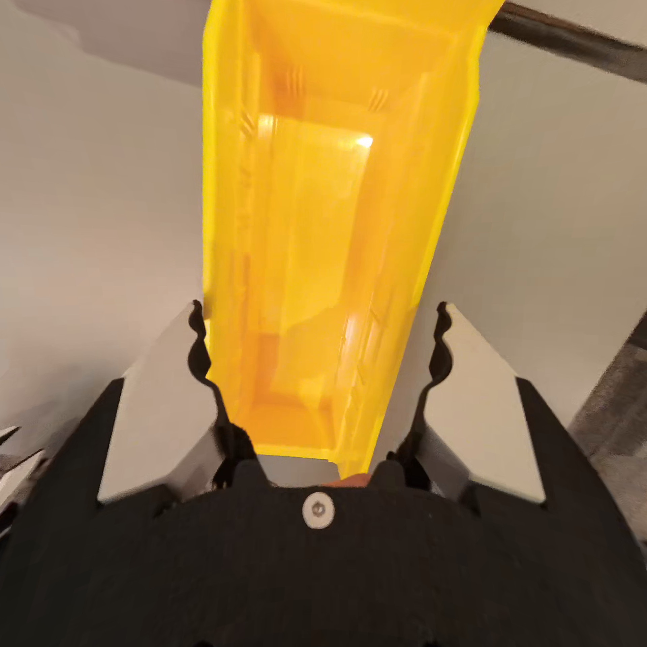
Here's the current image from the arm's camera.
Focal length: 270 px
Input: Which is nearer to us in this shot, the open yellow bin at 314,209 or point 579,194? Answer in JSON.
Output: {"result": "open yellow bin at 314,209"}
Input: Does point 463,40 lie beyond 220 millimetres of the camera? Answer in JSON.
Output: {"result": false}
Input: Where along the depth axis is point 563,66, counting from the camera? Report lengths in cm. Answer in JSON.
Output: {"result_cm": 25.2}
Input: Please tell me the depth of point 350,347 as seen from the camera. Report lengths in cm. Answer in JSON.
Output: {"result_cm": 24.2}
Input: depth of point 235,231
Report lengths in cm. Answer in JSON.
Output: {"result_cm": 16.2}
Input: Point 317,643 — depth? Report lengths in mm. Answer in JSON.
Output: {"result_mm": 36}
